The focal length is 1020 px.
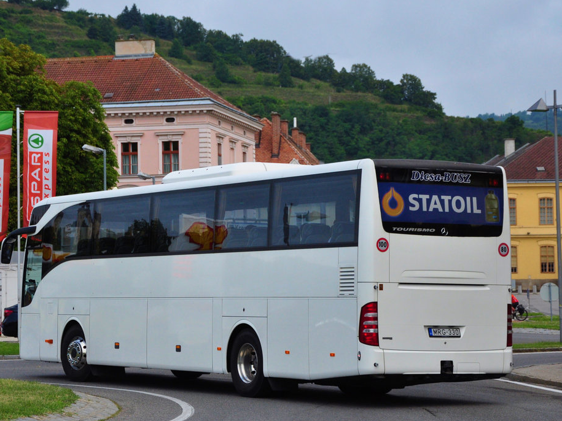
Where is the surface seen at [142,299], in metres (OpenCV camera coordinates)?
(-2.50, 1.60, 18.34)

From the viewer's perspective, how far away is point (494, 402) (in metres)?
14.9

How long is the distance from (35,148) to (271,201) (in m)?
22.3

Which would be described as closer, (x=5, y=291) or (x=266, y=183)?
(x=266, y=183)

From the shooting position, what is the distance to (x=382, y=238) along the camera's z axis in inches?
553

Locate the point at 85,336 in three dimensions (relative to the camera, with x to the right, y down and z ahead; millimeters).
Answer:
(-3785, 2446, 19760)

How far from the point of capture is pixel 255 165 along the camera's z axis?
55.0ft

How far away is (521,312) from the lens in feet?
155

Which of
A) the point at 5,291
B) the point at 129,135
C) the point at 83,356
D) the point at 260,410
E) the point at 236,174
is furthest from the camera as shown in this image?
the point at 129,135

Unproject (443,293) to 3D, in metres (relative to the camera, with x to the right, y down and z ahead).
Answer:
(2.29, 1.16, 14.47)

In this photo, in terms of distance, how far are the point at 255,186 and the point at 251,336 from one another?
2.35 meters

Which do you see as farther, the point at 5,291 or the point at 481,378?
the point at 5,291

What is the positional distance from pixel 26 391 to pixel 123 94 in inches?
2176

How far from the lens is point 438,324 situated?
14.4 m

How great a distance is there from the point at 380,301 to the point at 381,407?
152 centimetres

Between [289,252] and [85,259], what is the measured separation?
595cm

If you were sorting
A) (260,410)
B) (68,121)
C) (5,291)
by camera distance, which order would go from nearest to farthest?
(260,410) → (5,291) → (68,121)

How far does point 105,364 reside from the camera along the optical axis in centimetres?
1929

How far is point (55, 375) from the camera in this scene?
21.3m

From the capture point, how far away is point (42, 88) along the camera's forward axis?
2082 inches

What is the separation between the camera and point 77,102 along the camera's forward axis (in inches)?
2182

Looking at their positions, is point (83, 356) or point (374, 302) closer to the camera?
point (374, 302)

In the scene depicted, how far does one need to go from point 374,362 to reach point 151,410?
3127mm
